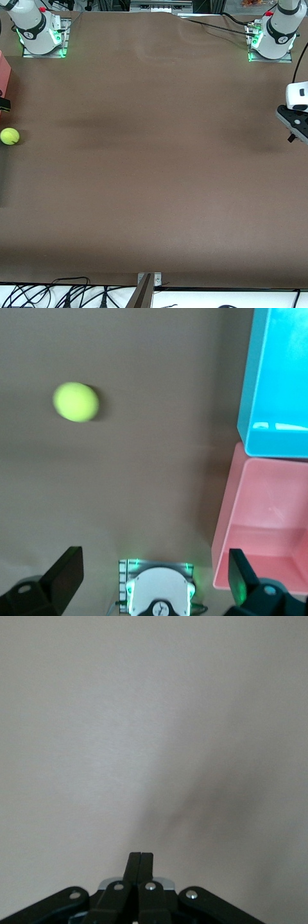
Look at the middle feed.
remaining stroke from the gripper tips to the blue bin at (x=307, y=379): 28.7 cm
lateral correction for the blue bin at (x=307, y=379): Right
